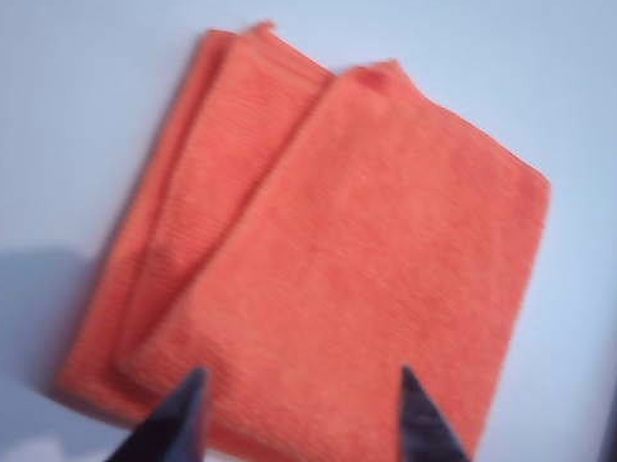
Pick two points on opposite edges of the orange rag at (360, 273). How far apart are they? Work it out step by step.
Actual span ≈ 16.6 cm
Edges: (135, 197), (512, 325)
Span in the image = √((512 − 135)² + (325 − 197)²) = 398 px
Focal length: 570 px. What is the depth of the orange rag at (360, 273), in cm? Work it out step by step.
Distance from the camera = focal length × actual span / span in the image = 570 × 16.6 / 398 = 23.8 cm
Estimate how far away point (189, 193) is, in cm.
20.4
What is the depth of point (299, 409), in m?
0.193
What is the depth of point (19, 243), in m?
0.190
